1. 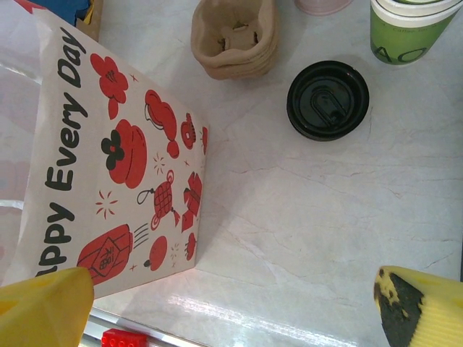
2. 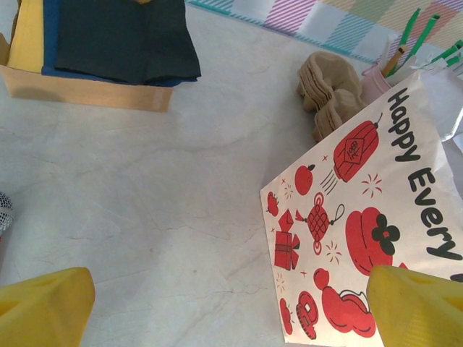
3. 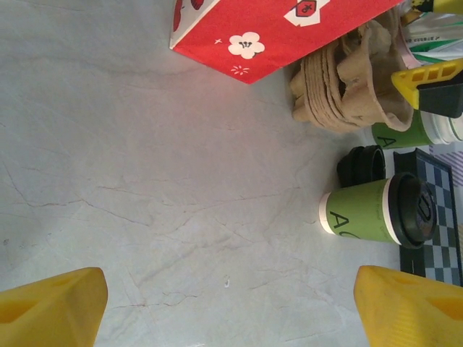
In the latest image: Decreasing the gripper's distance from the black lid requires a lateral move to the right.
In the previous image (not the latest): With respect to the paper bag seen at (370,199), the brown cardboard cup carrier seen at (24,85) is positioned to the left in the frame.
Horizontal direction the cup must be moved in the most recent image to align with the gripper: left.
